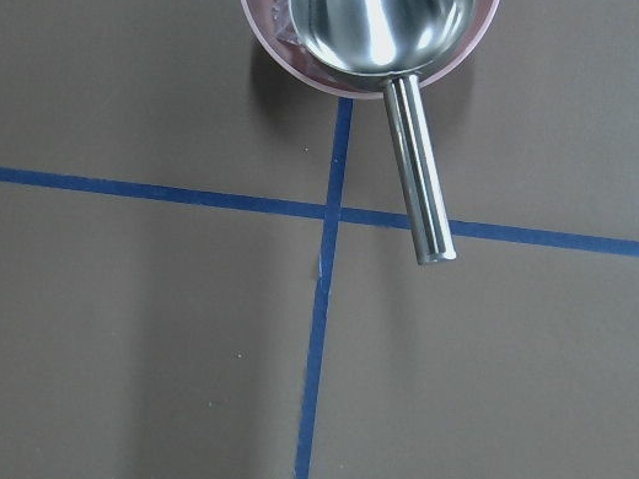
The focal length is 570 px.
depth to the point at x=345, y=424: 15.2 in
estimated depth of the point at x=452, y=456: 15.1 in
the point at x=74, y=290 z distance from camera: 15.5 in
the point at x=279, y=279 depth (from camera): 15.2 in
dist the point at x=345, y=424 to the point at x=134, y=242: 7.5 in
camera depth of the point at x=526, y=198: 14.9 in
lens-to-point at x=381, y=303 distance: 15.1 in
the point at x=134, y=242 z-depth: 15.4 in
